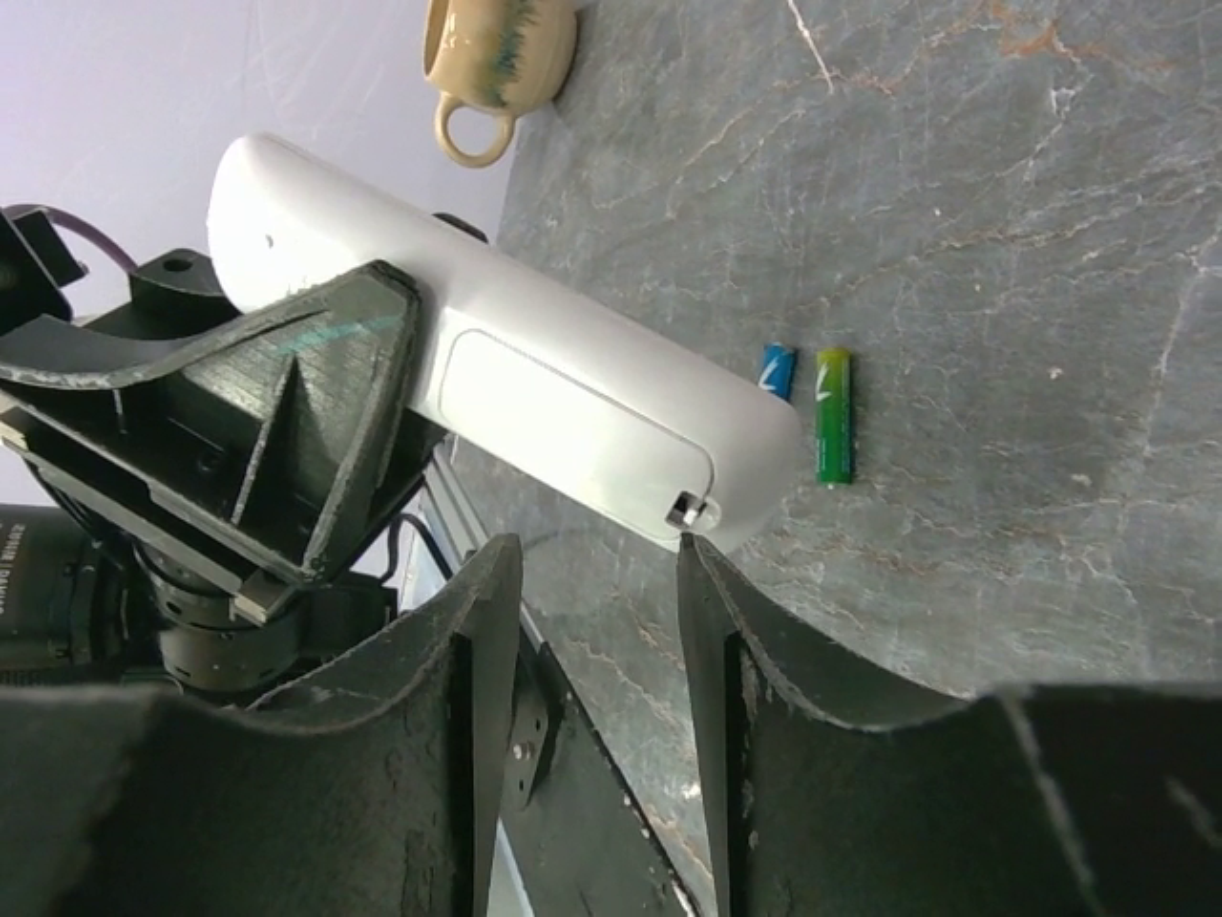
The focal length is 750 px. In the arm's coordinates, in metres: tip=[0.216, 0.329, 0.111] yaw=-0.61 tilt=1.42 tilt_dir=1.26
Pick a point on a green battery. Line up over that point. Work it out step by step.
Green battery: pixel (833, 390)
Spot straight below the gripper: (946, 587)
Error right in the picture ≈ -0.021 m
Error up in the picture ≈ 0.063 m
Picture right, in the arm's axes = (cos(yaw), sin(yaw)) = (cos(-0.61), sin(-0.61)) = (0.820, -0.573)
Picture up, in the arm's axes = (-sin(yaw), cos(yaw)) = (0.573, 0.820)
Move = error right × picture right + error up × picture up = -0.021 × (0.820, -0.573) + 0.063 × (0.573, 0.820) = (0.019, 0.064) m
Target = tip + move = (0.216, 0.329) + (0.019, 0.064) = (0.235, 0.393) m
Distance to move = √(0.019² + 0.064²) = 0.067 m
Lined up before the move (within 0.02 m)? 0.067 ≥ 0.02, so no
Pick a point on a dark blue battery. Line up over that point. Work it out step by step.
Dark blue battery: pixel (778, 362)
Spot straight below the gripper: (946, 587)
Error right in the picture ≈ -0.044 m
Error up in the picture ≈ 0.084 m
Picture right, in the arm's axes = (cos(yaw), sin(yaw)) = (cos(-0.61), sin(-0.61)) = (0.820, -0.573)
Picture up, in the arm's axes = (-sin(yaw), cos(yaw)) = (0.573, 0.820)
Move = error right × picture right + error up × picture up = -0.044 × (0.820, -0.573) + 0.084 × (0.573, 0.820) = (0.012, 0.094) m
Target = tip + move = (0.216, 0.329) + (0.012, 0.094) = (0.228, 0.423) m
Distance to move = √(0.012² + 0.094²) = 0.095 m
Lined up before the move (within 0.02 m)? 0.095 ≥ 0.02, so no
